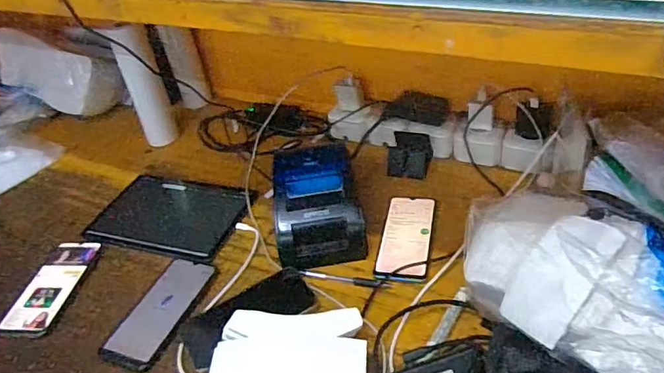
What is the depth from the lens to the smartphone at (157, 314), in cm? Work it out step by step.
Edges: (196, 263), (119, 364)
True size across the view ≈ 17.2 cm
Apparent size = √((196 − 119)² + (364 − 263)²) = 127 px
Focal length ≈ 510 px
Depth = focal length × true size / apparent size = 510 × 17.2 / 127 = 69.1 cm
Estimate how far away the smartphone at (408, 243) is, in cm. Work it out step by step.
Edges: (410, 197), (399, 280)
True size across the view ≈ 12.3 cm
Apparent size = √((410 − 399)² + (280 − 197)²) = 84 px
Depth = focal length × true size / apparent size = 510 × 12.3 / 84 = 74.7 cm
